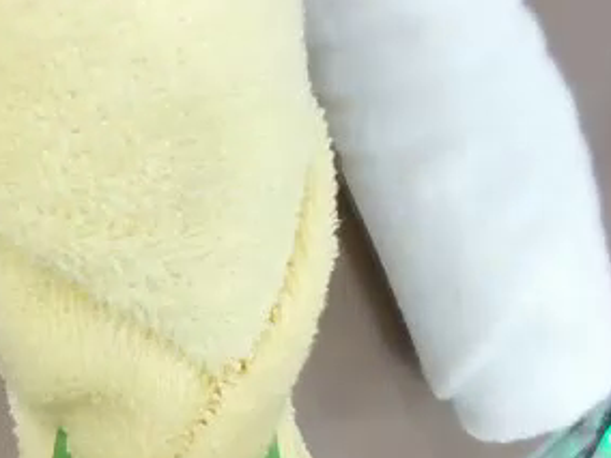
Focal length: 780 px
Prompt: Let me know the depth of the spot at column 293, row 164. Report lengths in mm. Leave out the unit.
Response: 114

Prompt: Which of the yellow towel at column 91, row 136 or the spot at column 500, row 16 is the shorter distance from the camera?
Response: yellow towel at column 91, row 136

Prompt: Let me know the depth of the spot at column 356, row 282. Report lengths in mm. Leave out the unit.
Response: 322

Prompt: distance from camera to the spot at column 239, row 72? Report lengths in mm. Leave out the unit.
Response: 103

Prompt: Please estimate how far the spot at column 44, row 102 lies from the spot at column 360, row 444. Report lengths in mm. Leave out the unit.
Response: 263

